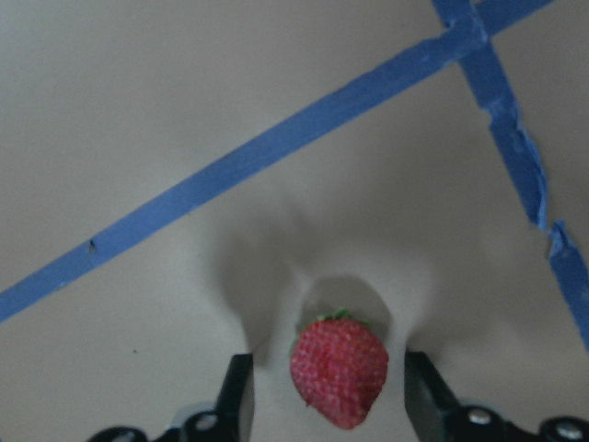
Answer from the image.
The spot at (514, 276) — depth?
The spot at (514, 276) sits 139 millimetres from the camera.

Less than 300 millimetres between the lens and the spot at (347, 156)?
yes

distance from camera to the spot at (478, 338)?
The depth of the spot at (478, 338) is 147 millimetres.

What's the distance to the spot at (85, 134) from the camera position?
In this image, the depth of the spot at (85, 134) is roughly 140 millimetres.

depth of the spot at (490, 256)
The spot at (490, 256) is at a depth of 138 millimetres.

If I'm looking through this camera, how far away is the spot at (419, 322)?
The range from the camera to the spot at (419, 322) is 147 millimetres.

how far is the spot at (347, 156) from the spot at (478, 338) in real life
Measured in 3D, the distance from the spot at (478, 338) to the spot at (347, 156) is 78 millimetres.

